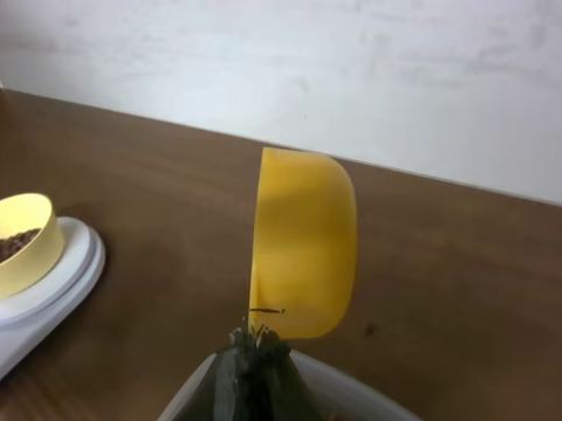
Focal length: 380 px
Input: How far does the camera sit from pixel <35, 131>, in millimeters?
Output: The depth of pixel <35, 131> is 743 millimeters.
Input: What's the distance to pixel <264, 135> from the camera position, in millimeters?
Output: The estimated depth of pixel <264, 135> from the camera is 564 millimeters.
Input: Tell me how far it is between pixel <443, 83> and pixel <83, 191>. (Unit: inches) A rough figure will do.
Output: The distance of pixel <443, 83> from pixel <83, 191> is about 19 inches.
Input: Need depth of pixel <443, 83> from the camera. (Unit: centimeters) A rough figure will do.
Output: Pixel <443, 83> appears at a camera distance of 38 centimeters.
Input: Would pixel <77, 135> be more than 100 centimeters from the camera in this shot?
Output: No.
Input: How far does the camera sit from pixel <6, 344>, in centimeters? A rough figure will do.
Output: Pixel <6, 344> lies at roughly 33 centimeters from the camera.
